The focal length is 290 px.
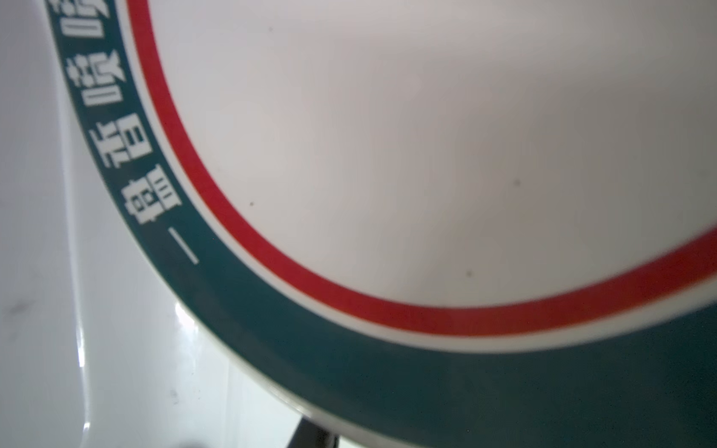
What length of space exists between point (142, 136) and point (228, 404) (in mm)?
114

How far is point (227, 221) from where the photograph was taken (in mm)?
75

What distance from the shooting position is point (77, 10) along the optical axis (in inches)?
2.79

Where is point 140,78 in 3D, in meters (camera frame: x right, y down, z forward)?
(-0.056, -0.035, 0.074)

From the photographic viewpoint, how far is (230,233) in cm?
7.5

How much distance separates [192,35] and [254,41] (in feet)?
0.054

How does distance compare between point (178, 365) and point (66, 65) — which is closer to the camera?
point (66, 65)

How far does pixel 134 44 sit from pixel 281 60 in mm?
38

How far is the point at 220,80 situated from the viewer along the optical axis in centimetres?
7.3

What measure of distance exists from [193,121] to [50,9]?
3.9 centimetres

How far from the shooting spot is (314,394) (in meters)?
0.062

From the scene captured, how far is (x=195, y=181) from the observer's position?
76 mm

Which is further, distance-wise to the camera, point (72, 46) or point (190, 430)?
point (190, 430)

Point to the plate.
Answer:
[402, 141]

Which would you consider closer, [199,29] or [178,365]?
[199,29]

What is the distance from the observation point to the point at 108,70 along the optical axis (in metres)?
0.074

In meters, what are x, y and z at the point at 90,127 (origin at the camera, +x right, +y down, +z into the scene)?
(-0.068, -0.023, 0.074)

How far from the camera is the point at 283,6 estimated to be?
66mm
